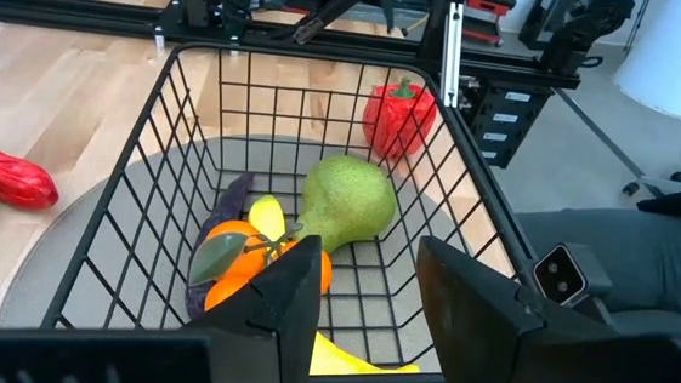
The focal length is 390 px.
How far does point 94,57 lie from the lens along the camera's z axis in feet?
1.764

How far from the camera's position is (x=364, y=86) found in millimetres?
610

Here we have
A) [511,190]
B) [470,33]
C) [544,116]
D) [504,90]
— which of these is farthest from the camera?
[470,33]

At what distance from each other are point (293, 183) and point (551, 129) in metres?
1.984

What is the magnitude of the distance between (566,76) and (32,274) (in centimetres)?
76.0

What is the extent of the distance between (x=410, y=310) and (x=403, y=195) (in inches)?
5.51

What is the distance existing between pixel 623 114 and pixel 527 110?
2061 millimetres

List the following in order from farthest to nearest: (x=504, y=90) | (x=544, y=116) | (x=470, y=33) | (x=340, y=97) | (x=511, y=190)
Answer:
(x=470, y=33), (x=544, y=116), (x=511, y=190), (x=504, y=90), (x=340, y=97)

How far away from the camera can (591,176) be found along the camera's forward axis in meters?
1.766

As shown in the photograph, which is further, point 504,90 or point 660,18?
point 660,18

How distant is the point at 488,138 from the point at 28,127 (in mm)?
686

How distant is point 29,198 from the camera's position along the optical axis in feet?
1.058

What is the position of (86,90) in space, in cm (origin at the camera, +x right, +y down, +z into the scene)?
(-31.7, -12.6, 48.0)

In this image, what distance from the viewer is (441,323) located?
8.8 centimetres

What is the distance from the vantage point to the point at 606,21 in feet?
1.880

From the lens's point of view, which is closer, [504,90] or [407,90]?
[407,90]

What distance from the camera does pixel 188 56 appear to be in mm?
582

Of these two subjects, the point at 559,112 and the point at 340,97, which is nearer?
the point at 340,97

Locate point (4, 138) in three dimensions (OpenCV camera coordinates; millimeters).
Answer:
(-348, -55, 395)

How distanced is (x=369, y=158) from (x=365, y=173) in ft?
0.456

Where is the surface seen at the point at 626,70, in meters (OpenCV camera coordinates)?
(1.773, -0.748, 2.449)

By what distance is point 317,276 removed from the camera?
9.3 cm

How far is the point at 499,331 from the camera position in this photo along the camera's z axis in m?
0.064
